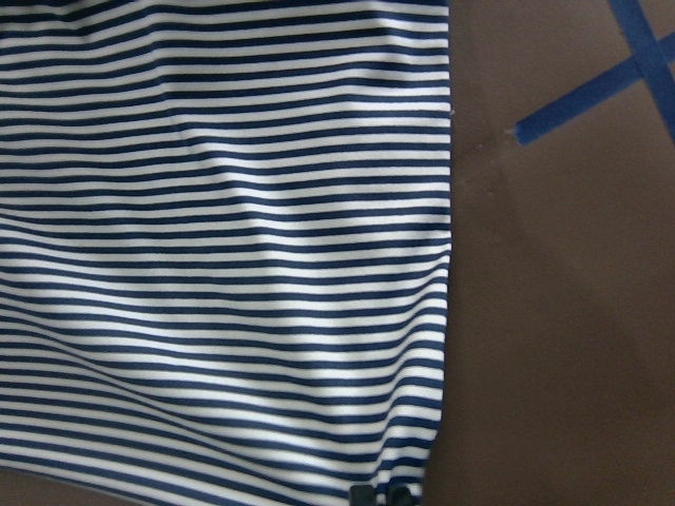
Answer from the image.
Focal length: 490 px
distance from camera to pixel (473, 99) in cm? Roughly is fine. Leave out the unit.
20
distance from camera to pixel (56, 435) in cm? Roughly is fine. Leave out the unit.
22
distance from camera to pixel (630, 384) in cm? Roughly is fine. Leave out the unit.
22
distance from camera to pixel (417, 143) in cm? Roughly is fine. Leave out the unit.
21
